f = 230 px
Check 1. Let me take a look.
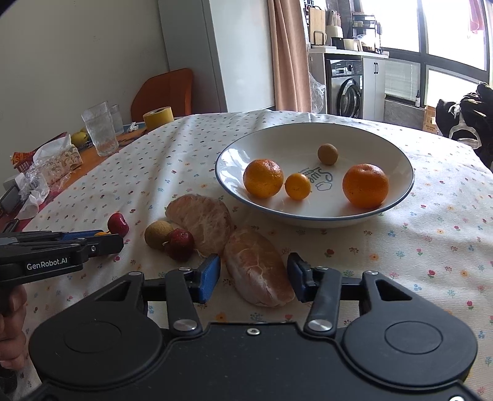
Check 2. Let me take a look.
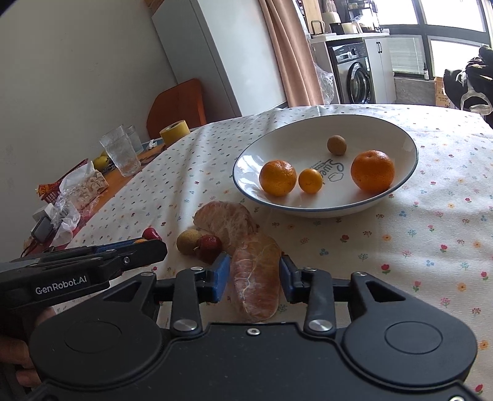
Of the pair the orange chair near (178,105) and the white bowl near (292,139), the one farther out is the orange chair.
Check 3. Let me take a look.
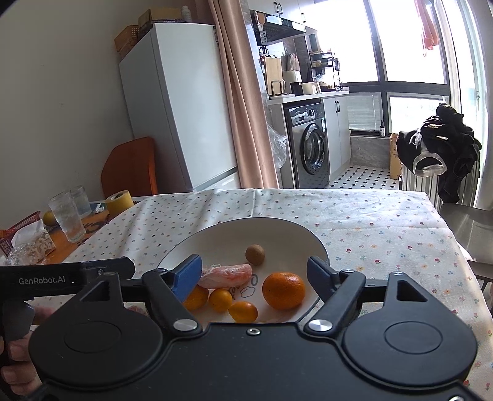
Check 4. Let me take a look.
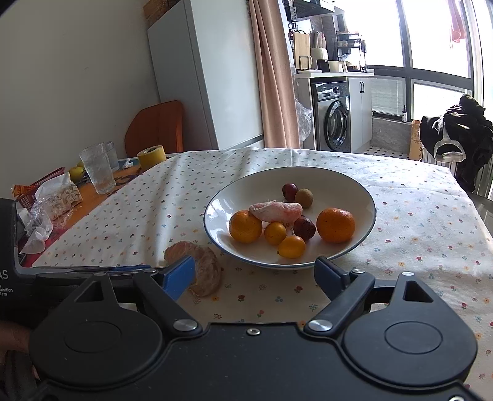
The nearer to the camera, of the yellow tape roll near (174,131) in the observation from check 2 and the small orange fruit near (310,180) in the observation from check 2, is the small orange fruit.
